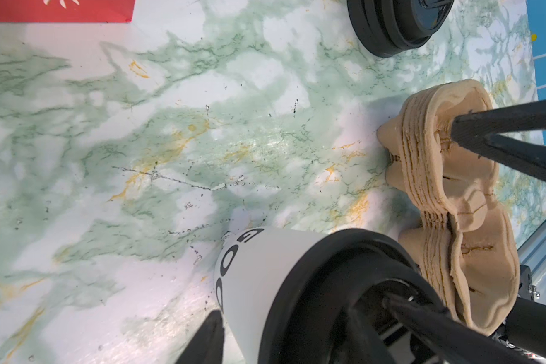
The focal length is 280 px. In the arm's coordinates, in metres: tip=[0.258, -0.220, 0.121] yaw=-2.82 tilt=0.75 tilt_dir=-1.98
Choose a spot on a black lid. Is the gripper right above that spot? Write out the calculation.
Black lid: pixel (298, 274)
Spot straight below the gripper: (271, 318)
Error right in the image ≈ 0.012 m
Error up in the image ≈ 0.013 m
Image right, in the arm's axes = (cos(yaw), sin(yaw)) = (cos(-2.82), sin(-2.82)) = (-0.949, -0.316)
Image up, in the arm's axes = (-sin(yaw), cos(yaw)) = (0.316, -0.949)
Move = error right × image right + error up × image up = 0.012 × (-0.949, -0.316) + 0.013 × (0.316, -0.949) = (-0.007, -0.016) m
Goal = tip + move = (0.258, -0.220) + (-0.007, -0.016) = (0.251, -0.236) m
Length of the move = √((-0.007)² + (-0.016)²) = 0.017 m
Lined up (within 0.02 m)? 0.017 < 0.02, so yes
